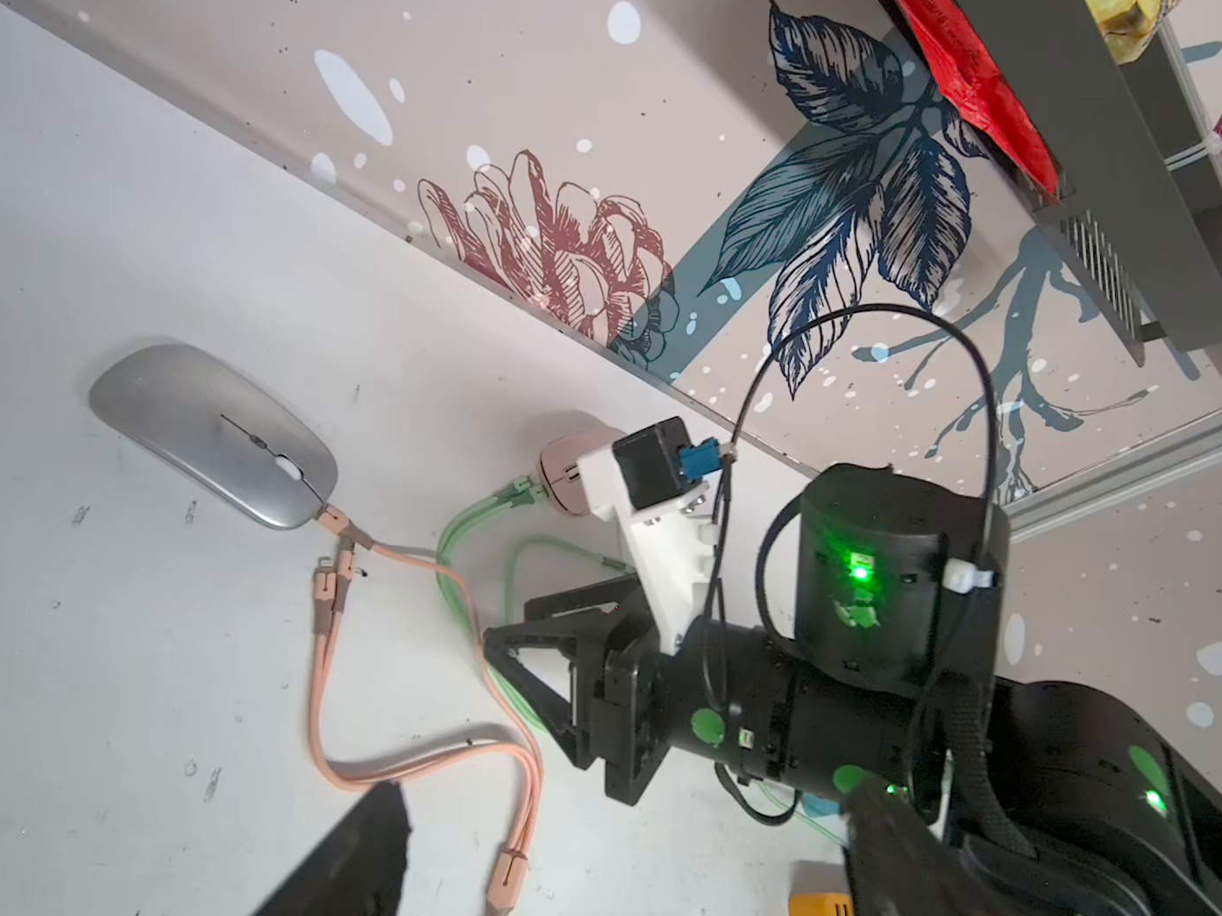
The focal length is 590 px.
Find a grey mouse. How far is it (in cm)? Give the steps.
Pixel: (185, 406)
Edge pixels: (190, 475), (251, 381)
Size in the image = √((251 − 190)² + (475 − 381)²) = 112 px
Physical size ≈ 5.7 cm
Depth = focal length × physical size ÷ size in the image = 590 × 5.7 ÷ 112 = 30.0 cm
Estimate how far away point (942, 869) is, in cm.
7.3
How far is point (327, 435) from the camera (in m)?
0.350
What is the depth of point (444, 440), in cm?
40.3
